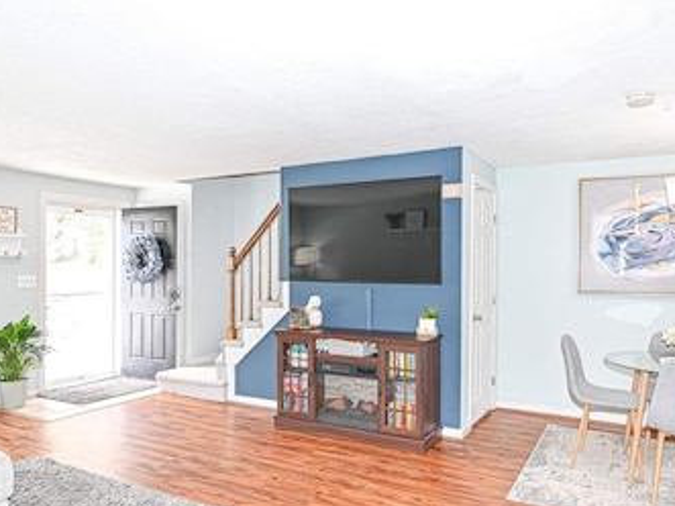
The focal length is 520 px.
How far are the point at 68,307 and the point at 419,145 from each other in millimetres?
4735

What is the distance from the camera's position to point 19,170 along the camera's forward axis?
5.60 meters

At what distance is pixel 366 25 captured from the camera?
6.93 feet

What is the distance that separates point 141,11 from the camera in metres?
2.08

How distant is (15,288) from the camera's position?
5.65m

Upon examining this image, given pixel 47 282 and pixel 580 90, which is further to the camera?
pixel 47 282

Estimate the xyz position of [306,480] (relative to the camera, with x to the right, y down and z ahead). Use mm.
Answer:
(-177, 1463, 3337)

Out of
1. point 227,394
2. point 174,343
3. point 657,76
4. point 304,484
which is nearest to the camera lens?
point 657,76

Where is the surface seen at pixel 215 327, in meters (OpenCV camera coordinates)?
(-1.53, 0.97, 6.85)

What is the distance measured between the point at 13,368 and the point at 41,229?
1.48 metres

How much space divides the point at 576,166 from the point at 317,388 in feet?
9.90

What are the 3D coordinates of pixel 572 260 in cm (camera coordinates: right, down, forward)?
(214, 7, 454)

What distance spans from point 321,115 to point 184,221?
3.64 meters

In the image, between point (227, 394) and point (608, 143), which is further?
point (227, 394)

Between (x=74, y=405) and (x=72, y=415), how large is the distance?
0.37 m

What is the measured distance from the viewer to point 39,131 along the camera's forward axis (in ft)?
13.0

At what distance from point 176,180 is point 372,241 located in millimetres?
2778

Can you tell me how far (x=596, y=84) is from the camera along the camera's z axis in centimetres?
262

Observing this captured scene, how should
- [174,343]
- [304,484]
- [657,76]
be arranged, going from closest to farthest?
1. [657,76]
2. [304,484]
3. [174,343]

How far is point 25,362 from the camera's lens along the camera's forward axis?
17.3 ft

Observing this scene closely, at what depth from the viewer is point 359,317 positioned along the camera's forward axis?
466 cm

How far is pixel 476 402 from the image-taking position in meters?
4.31

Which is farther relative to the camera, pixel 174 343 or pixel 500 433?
pixel 174 343
